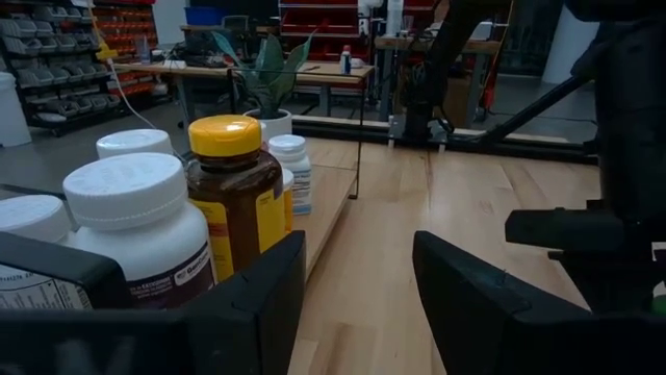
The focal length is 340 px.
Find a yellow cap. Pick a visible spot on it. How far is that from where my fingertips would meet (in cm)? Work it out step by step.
Where the fingertips would meet: pixel (366, 249), depth ≈ 11.0 cm
Yellow cap: pixel (225, 135), depth ≈ 20.7 cm
Forward = object depth - fingertip depth = 20.7 - 11.0 = 9.7 cm
Right of the fingertips ≈ -7.8 cm
Down from the fingertips ≈ -5.3 cm
Straight-line distance = √(forward² + right² + down²) = √(9.7² + (-7.8)² + (-5.3)²) = 13.5 cm
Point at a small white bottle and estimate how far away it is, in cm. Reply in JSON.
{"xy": [144, 227], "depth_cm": 15.8}
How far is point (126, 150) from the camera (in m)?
0.23
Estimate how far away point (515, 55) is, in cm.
490.4
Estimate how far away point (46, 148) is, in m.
3.26
